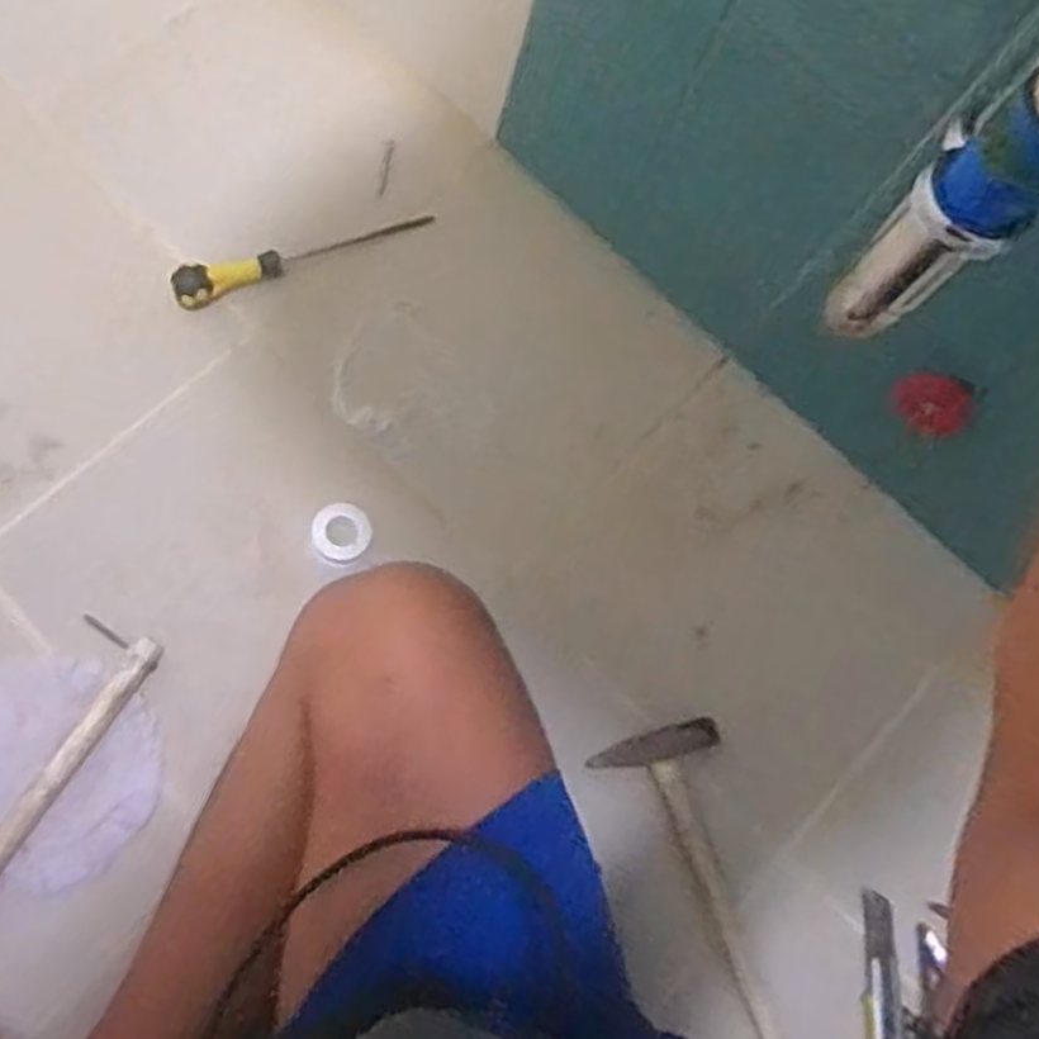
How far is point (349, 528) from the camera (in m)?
0.809
